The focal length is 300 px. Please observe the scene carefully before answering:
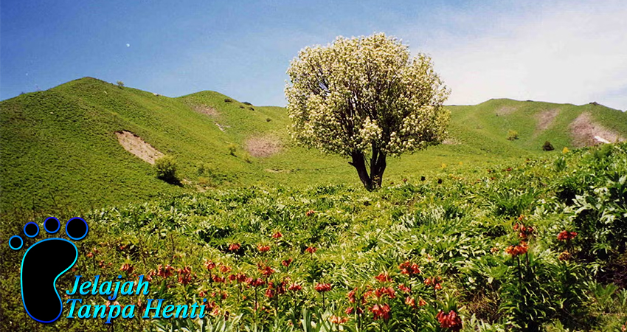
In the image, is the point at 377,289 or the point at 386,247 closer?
the point at 377,289

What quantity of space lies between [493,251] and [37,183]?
37024 mm

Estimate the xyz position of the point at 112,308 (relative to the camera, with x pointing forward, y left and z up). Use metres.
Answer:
(4.52, 3.05, -2.16)

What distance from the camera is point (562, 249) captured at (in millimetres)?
5219

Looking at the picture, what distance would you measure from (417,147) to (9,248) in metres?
19.3

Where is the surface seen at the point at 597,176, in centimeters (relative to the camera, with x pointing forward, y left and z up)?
(631, -601, -23)

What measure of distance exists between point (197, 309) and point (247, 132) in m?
74.0

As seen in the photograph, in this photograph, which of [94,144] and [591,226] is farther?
[94,144]

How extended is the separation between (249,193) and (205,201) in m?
2.40

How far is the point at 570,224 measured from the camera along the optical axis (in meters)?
5.43

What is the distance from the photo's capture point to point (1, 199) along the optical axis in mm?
25375

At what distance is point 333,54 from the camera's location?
20297mm

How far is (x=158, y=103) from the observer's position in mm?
77000

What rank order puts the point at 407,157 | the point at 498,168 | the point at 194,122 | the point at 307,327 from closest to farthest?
the point at 307,327
the point at 498,168
the point at 407,157
the point at 194,122

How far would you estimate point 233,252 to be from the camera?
869cm

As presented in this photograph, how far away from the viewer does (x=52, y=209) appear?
24141 millimetres

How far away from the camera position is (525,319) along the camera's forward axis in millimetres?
4113

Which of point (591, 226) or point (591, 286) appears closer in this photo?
point (591, 286)

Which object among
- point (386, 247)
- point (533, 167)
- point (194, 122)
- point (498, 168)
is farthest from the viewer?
point (194, 122)

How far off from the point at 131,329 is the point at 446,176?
62.4 ft

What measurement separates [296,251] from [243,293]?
9.11 feet

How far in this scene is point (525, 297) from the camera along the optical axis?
408cm

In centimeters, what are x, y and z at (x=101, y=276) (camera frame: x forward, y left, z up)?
(671, 478, -249)
